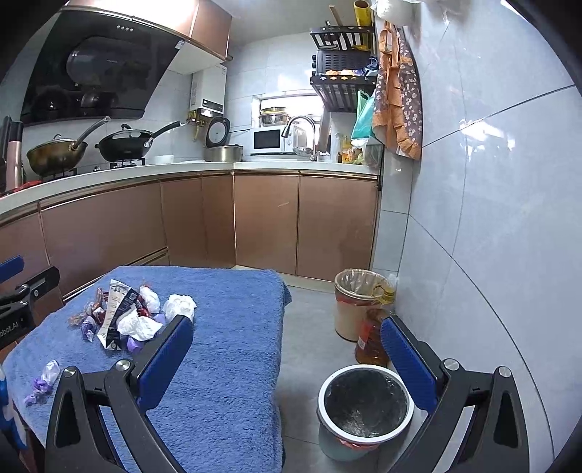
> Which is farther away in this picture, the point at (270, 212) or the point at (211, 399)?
The point at (270, 212)
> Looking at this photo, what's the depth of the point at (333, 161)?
About 1.619 meters
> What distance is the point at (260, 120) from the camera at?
About 1.744 meters
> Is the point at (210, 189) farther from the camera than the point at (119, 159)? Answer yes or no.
Yes
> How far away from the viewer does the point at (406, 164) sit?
About 0.857 meters
